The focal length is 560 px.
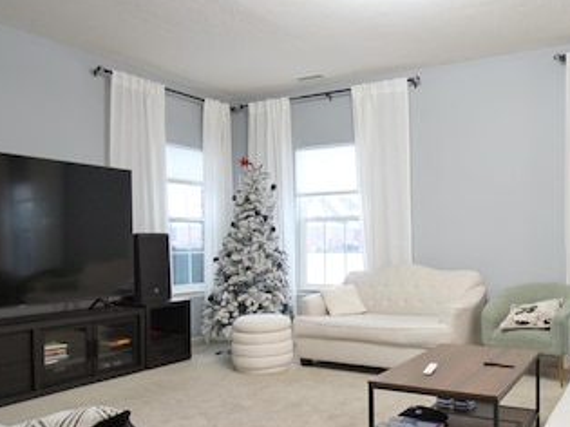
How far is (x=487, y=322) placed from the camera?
4473 mm

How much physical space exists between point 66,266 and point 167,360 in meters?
1.26

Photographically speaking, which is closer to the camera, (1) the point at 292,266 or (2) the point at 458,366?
(2) the point at 458,366

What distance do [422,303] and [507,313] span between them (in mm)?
854

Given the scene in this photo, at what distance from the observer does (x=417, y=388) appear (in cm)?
251

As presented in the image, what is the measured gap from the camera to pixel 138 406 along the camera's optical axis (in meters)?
3.99

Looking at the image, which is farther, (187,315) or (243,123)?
(243,123)

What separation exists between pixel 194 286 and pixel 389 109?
2.88 m

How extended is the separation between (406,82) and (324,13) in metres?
1.57

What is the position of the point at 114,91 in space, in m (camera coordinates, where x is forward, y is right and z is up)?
(5.62, -1.53, 1.09)

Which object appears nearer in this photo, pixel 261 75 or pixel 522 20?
pixel 522 20

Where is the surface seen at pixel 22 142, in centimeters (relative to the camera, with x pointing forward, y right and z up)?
(499, -208, 54)

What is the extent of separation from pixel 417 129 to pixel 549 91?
1303 millimetres

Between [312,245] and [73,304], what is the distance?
8.35ft

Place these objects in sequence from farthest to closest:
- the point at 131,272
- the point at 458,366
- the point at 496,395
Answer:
the point at 131,272 > the point at 458,366 > the point at 496,395

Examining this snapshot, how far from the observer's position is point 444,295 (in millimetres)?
5114

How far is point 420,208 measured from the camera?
5619 mm

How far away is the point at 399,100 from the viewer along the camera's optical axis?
571cm

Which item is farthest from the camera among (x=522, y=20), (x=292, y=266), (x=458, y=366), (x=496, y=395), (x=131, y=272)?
(x=292, y=266)

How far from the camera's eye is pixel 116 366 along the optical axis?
16.0ft

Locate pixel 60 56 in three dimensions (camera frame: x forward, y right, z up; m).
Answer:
(5.29, -1.86, 1.30)

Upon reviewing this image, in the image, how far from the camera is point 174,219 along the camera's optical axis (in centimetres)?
634

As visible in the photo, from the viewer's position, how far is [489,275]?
17.0ft
